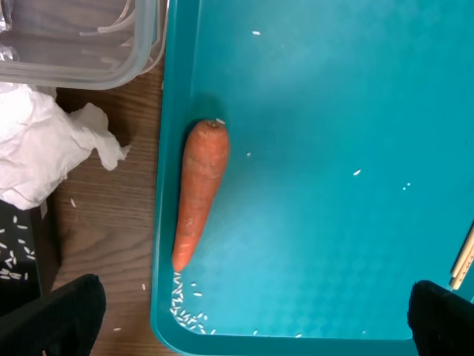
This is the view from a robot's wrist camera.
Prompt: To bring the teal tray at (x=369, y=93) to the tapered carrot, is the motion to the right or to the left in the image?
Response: left

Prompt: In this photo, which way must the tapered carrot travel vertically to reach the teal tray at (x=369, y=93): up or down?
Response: up

